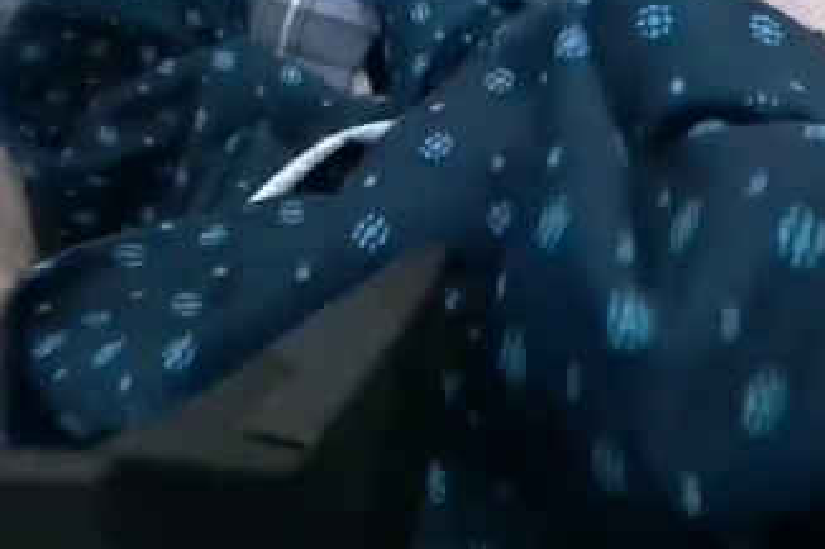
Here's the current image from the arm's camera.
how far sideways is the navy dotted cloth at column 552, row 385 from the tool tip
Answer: left: 0.3 inches
